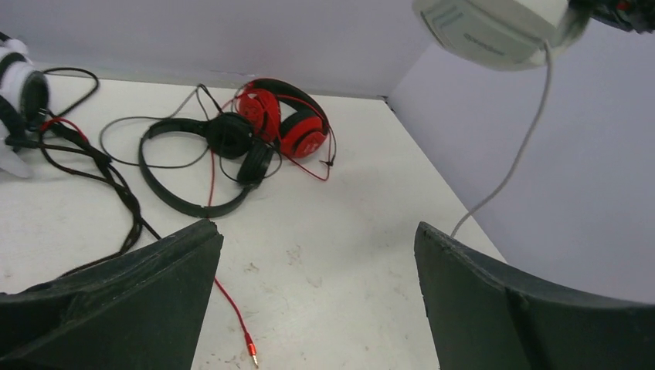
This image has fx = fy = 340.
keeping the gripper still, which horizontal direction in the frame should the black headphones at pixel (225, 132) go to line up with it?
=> Right.
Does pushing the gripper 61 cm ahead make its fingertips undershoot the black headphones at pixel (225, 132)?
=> No.
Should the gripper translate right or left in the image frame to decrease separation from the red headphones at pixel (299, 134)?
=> Left.
